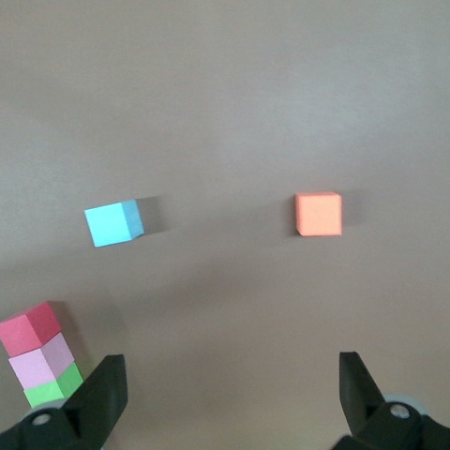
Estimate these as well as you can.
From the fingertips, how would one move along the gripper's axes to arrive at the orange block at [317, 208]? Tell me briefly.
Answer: I'd say 10.1 centimetres to the right, 4.3 centimetres up and 37.6 centimetres forward.
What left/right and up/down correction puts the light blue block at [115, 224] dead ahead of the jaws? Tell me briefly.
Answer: Move 19.9 centimetres to the left and 1.8 centimetres up.
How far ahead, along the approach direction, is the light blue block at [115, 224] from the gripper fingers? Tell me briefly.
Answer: I'd say 38.6 centimetres.
